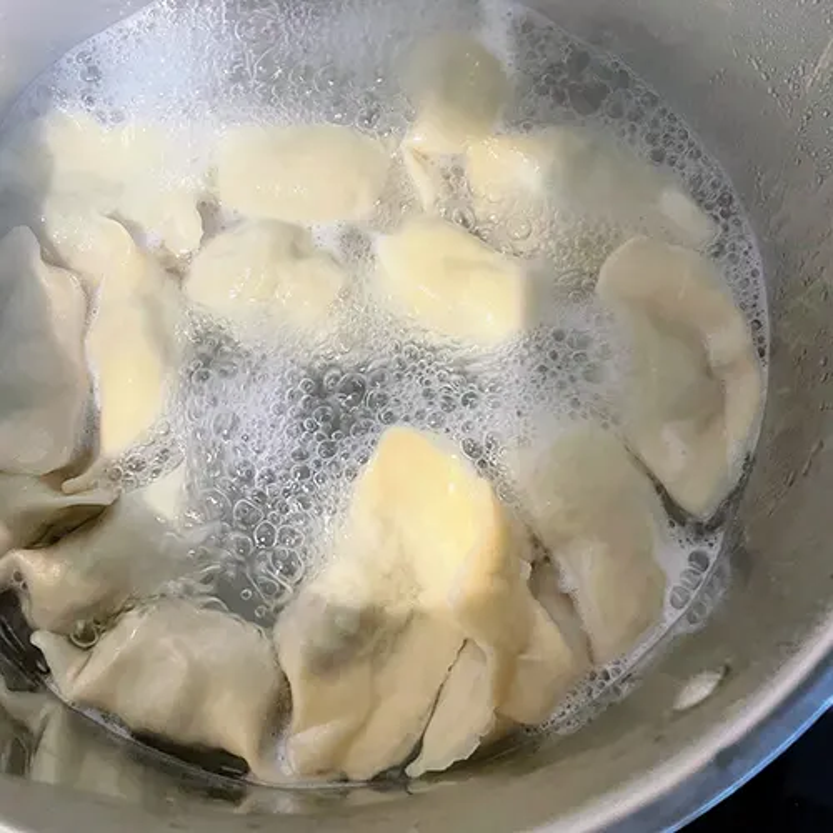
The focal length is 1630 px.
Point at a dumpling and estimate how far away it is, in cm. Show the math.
Position in the image: (412, 615)
Endpoints: (342, 775), (472, 472)
Size in pixels = sqrt((472 - 342)**2 + (775 - 472)**2) = 330 px
Real size ~ 8.0 cm
Distance = focal length * real size / size in pixels = 1630 * 8.0 / 330 = 39.5 cm
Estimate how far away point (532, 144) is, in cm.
45.0
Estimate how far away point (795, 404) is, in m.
0.411
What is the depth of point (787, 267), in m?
0.428
